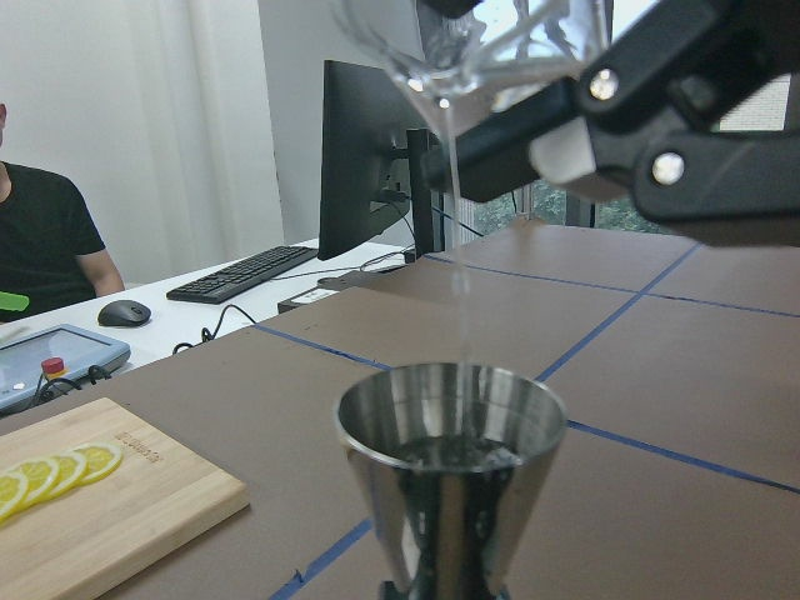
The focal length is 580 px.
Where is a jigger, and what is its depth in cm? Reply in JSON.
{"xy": [451, 443], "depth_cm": 14.7}
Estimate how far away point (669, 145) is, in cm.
8.7
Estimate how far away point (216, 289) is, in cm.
127.4
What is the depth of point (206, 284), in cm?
131.9
